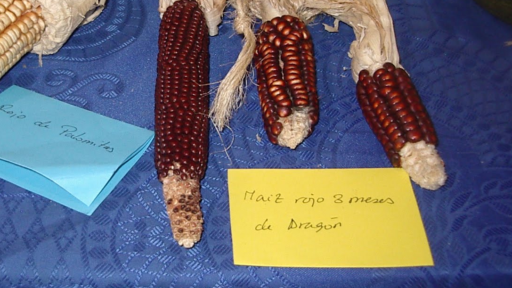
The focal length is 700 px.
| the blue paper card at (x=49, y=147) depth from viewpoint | 0.402 metres |
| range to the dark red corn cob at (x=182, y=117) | 0.390 metres |
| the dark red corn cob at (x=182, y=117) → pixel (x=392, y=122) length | 0.118 metres |
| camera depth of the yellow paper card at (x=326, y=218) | 0.371 metres |
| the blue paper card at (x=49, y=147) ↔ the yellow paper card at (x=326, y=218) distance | 0.158 metres |
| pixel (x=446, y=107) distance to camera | 0.432 metres |
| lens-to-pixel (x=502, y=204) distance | 0.386 metres |
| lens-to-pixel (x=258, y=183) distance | 0.389 metres |
